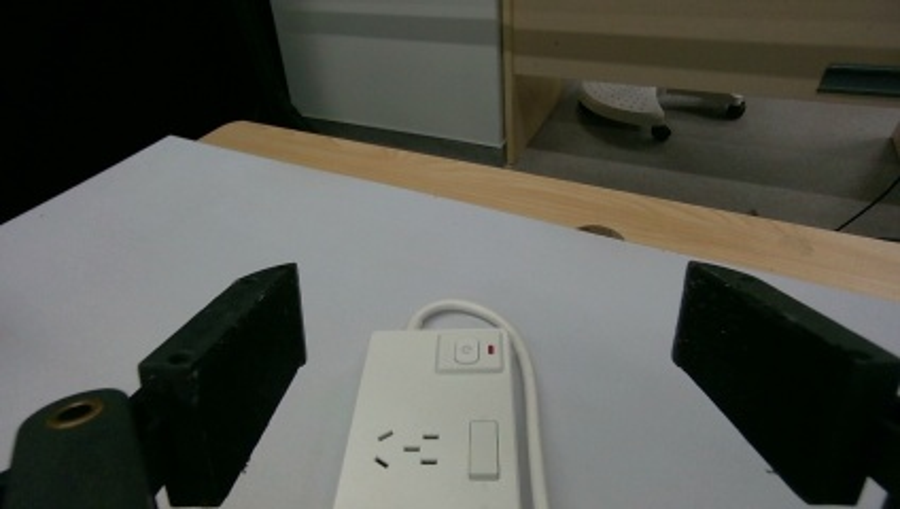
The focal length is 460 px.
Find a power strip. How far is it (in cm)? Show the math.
Pixel: (431, 452)
Endpoints: (353, 418), (514, 418)
Size in the image = 514 - 353 = 161 px
True size ≈ 8.5 cm
Distance = focal length × true size / size in the image = 460 × 8.5 / 161 = 24.3 cm
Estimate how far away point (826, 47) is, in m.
1.09
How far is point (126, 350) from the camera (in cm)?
32.7
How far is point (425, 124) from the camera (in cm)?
165.0
